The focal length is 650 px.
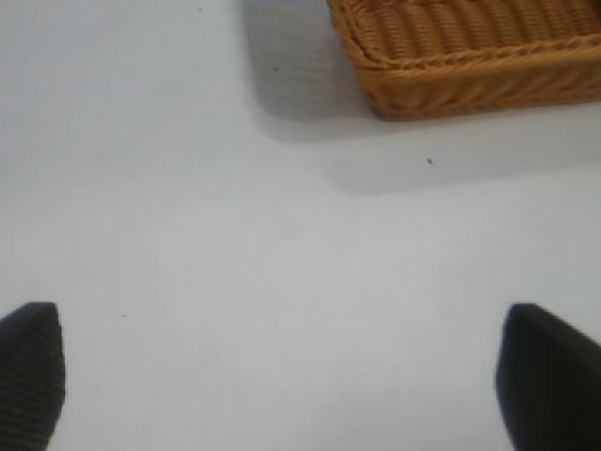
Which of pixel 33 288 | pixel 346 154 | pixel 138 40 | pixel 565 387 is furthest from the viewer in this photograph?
pixel 138 40

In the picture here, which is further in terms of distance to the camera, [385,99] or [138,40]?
[138,40]

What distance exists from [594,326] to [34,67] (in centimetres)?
41.5

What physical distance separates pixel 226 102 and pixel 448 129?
0.157m

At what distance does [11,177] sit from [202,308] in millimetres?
164

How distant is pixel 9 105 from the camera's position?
0.456m

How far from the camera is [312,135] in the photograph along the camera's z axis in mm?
441

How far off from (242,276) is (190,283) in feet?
0.098

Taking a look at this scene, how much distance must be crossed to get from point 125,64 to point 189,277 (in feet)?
0.634

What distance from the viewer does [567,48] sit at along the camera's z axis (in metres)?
0.377

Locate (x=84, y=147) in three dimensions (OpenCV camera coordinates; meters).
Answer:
(-0.146, -0.053, 0.434)

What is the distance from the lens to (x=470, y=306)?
36.9cm

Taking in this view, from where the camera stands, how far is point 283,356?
351 mm

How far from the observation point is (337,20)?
39.7 centimetres

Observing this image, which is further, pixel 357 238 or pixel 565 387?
pixel 357 238

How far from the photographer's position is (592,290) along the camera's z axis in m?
0.376

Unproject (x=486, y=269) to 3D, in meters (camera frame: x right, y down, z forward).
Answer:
(0.108, 0.026, 0.382)

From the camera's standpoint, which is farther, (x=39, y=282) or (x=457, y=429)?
(x=39, y=282)

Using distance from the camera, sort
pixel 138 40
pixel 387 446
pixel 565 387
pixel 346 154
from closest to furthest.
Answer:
pixel 565 387, pixel 387 446, pixel 346 154, pixel 138 40

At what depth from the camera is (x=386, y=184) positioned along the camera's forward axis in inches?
16.40

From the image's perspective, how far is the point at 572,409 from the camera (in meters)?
0.099

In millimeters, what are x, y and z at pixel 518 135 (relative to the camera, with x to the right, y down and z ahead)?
(148, -61, 441)

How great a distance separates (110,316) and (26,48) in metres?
0.246
